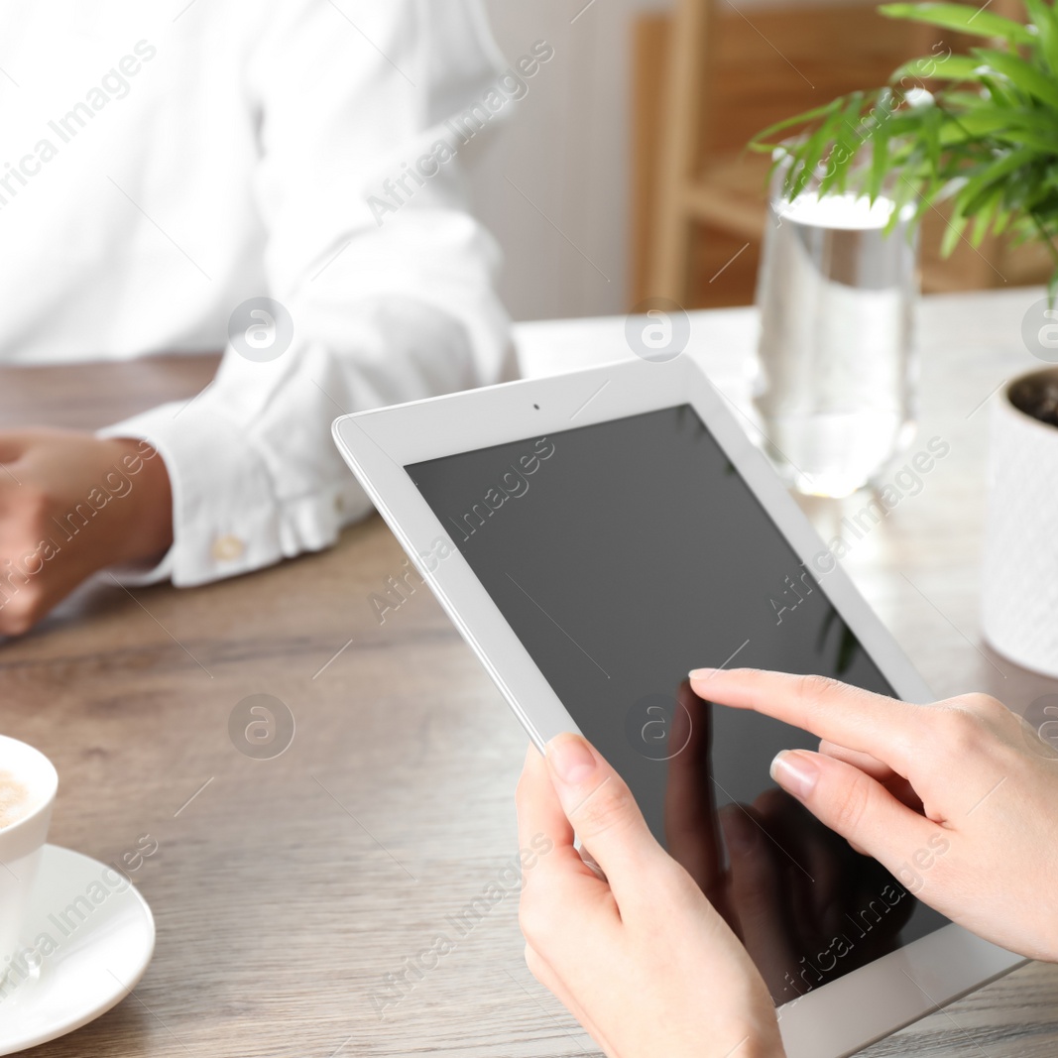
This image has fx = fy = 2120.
The camera is separated from the glass of water at pixel (835, 338) by 92.2 centimetres.
The spot at (953, 581) lies at roughly 87.4 centimetres from the camera.
Comparing the spot at (209, 297) with the spot at (622, 639), the object at greater depth is the spot at (209, 297).
Measured in 3D, the distance from the spot at (538, 664) to the glass of water at pixel (835, 338) is 35.7 centimetres.
Seen from the camera, the spot at (538, 664) lies at a depth of 61.7 centimetres.
The straight-line distance between the spot at (622, 639) and the spot at (209, 297) is 66.9 centimetres.
